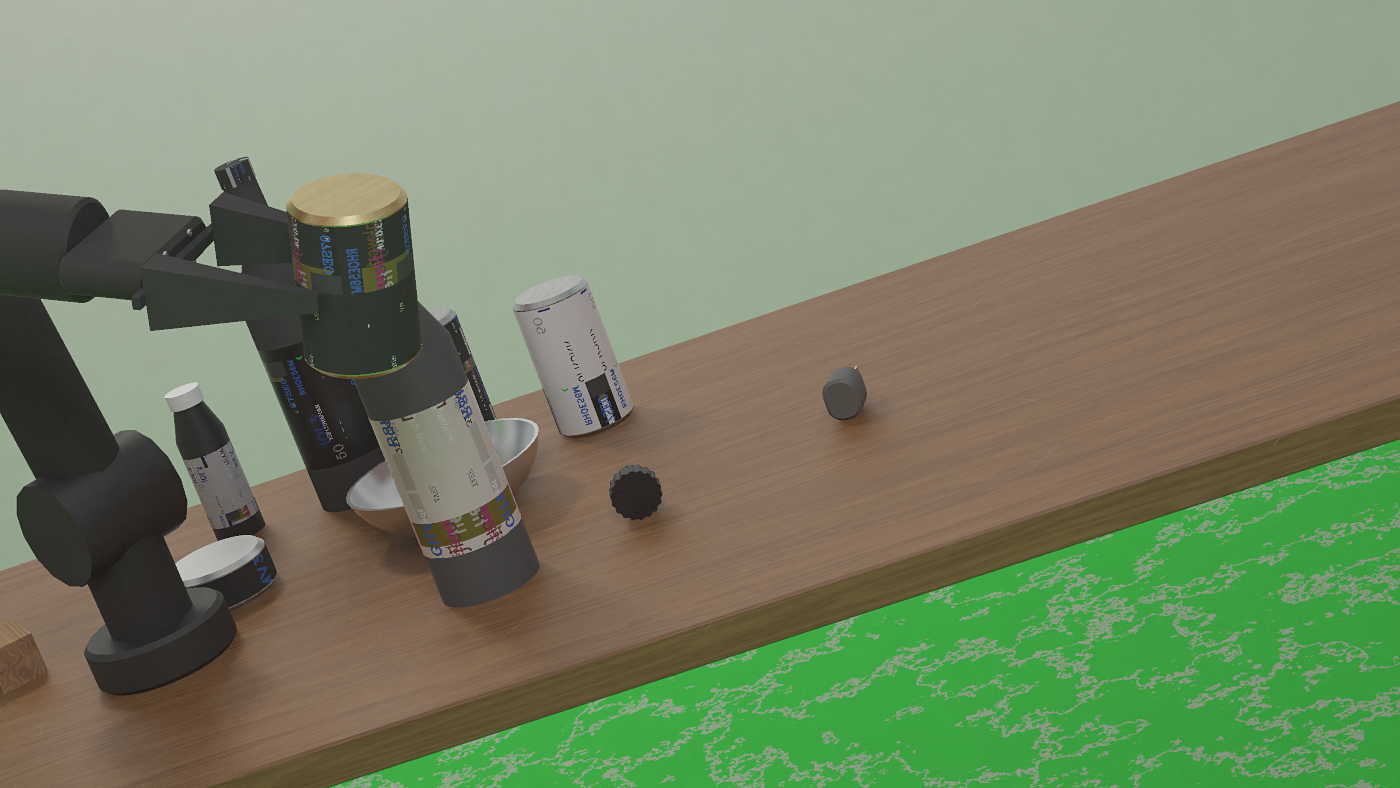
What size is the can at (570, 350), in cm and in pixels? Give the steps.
Real size ≈ 13.2 cm
Opposite edges: (545, 282), (601, 432)
Size in pixels = √((601 − 545)² + (432 − 282)²) = 160 px
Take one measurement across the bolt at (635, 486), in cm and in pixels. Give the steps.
Real size ≈ 4.0 cm
Opposite edges: (635, 465), (635, 518)
Size in pixels = 518 − 465 = 53 px
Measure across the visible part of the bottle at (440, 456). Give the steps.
Real size ≈ 7.4 cm
Opposite edges: (392, 475), (489, 437)
Size in pixels = √((489 − 392)² + (475 − 437)²) = 104 px
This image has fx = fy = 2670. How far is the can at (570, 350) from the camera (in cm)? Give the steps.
Distance = focal length × real size / size in pixels = 2670 × 13.2 / 160 = 220.3 cm
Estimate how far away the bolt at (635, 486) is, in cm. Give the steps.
Distance = focal length × real size / size in pixels = 2670 × 4.0 / 53 = 201.5 cm
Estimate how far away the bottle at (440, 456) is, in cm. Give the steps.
Distance = focal length × real size / size in pixels = 2670 × 7.4 / 104 = 190.0 cm
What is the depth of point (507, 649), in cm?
181.5
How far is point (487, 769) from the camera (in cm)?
355.8
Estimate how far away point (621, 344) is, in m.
4.37
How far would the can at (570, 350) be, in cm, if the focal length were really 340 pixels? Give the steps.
Distance = focal length × real size / size in pixels = 340 × 13.2 / 160 = 28.1 cm
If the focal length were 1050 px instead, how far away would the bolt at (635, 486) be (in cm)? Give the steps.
Distance = focal length × real size / size in pixels = 1050 × 4.0 / 53 = 79.2 cm
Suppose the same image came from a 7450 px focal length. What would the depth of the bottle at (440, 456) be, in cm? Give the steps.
Distance = focal length × real size / size in pixels = 7450 × 7.4 / 104 = 530.1 cm
